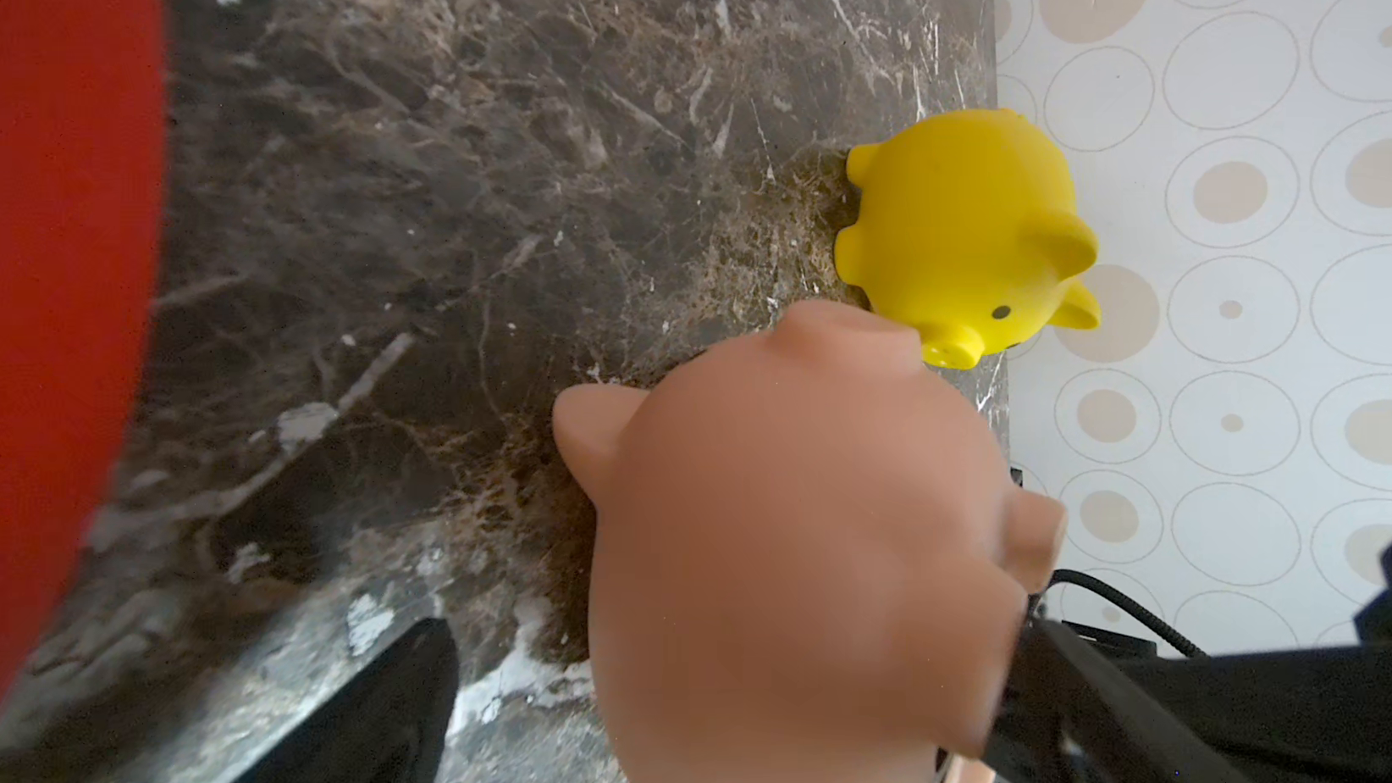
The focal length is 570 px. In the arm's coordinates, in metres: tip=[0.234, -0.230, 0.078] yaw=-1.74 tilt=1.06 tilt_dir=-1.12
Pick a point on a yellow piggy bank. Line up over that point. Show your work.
Yellow piggy bank: at (966, 249)
Spot straight below the gripper: (728, 648)
Offset right in the picture ≈ 0.174 m
Offset up in the picture ≈ 0.091 m
Picture right, in the arm's axes = (cos(yaw), sin(yaw)) = (cos(-1.74), sin(-1.74)) = (-0.168, -0.986)
Picture up, in the arm's axes = (-sin(yaw), cos(yaw)) = (0.986, -0.168)
Move = offset right × picture right + offset up × picture up = 0.174 × (-0.168, -0.986) + 0.091 × (0.986, -0.168) = (0.060, -0.187) m
Target = tip + move = (0.234, -0.230) + (0.060, -0.187) = (0.294, -0.417) m
Distance to move = √(0.060² + (-0.187)²) = 0.196 m
Lined up before moving (within 0.02 m)? 0.196 ≥ 0.02, so no
